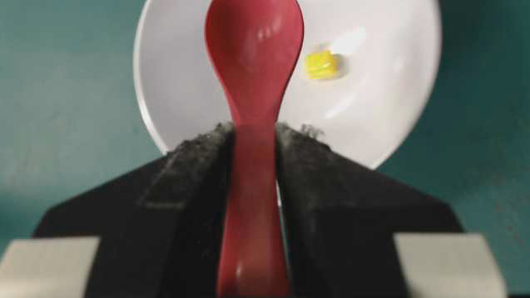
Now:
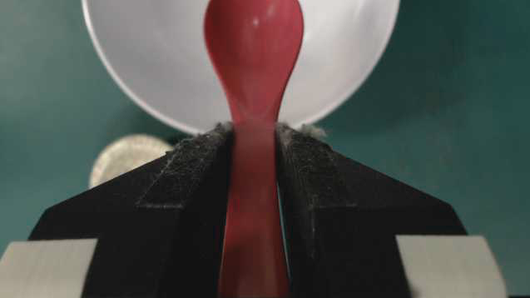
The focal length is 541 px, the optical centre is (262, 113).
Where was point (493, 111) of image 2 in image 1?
out of view
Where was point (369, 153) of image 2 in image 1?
hidden
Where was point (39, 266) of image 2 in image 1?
on the gripper
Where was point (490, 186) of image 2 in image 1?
out of view
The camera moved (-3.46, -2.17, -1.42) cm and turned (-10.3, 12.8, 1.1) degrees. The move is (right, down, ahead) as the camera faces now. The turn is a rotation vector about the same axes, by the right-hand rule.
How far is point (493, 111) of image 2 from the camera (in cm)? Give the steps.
Match in image 1: out of view, so can't triangulate
Estimated depth: about 32.5 cm
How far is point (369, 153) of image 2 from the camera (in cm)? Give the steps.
Match in image 1: hidden, so can't triangulate
Estimated depth: about 33.5 cm
